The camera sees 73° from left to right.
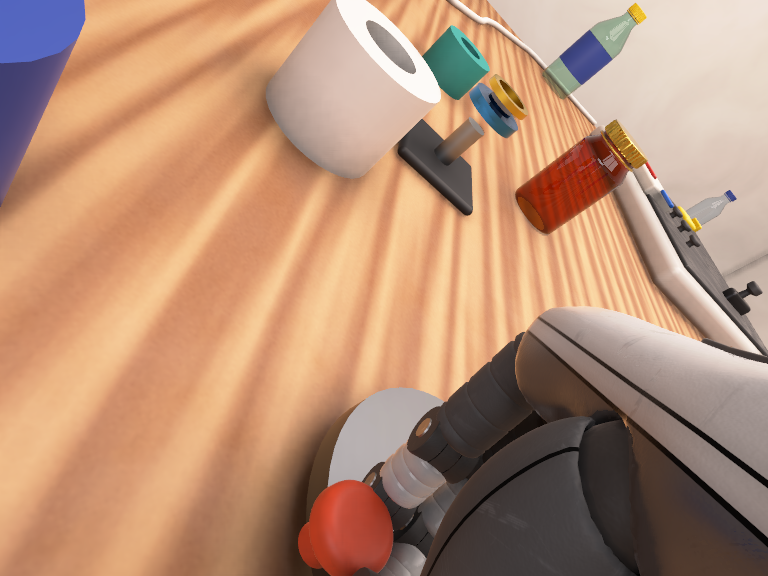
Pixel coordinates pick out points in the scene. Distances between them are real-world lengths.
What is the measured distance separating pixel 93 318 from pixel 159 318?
0.93 inches

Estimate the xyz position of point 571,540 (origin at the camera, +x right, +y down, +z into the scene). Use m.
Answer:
(0.027, 0.036, 0.075)

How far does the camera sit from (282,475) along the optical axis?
0.20 m

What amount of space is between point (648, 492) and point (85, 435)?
157 mm

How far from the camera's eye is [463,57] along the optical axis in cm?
61.7

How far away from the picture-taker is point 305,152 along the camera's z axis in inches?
13.19

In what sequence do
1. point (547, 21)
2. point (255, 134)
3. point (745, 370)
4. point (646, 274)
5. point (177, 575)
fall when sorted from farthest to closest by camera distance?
1. point (547, 21)
2. point (646, 274)
3. point (255, 134)
4. point (177, 575)
5. point (745, 370)

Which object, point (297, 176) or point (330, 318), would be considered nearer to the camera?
point (330, 318)

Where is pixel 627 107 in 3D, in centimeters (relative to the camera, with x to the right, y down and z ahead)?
(110.8, -82.1, 237.2)

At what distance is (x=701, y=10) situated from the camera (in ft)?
6.88

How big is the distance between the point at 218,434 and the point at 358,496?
0.07 metres

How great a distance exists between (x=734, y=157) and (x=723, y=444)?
2965 millimetres

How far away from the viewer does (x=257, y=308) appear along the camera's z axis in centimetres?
23.6

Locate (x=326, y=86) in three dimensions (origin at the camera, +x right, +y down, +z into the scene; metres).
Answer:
(-0.034, -0.120, 0.310)

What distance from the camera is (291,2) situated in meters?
0.46

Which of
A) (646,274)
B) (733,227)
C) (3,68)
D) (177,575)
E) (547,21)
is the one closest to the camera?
(3,68)

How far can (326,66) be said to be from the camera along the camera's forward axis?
1.004 feet

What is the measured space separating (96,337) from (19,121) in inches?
2.84

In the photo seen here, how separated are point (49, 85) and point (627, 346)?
6.19 inches

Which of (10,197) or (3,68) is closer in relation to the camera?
(3,68)

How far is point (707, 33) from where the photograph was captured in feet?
7.04

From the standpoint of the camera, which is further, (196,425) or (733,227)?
(733,227)

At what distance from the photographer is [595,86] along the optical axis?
91.68 inches
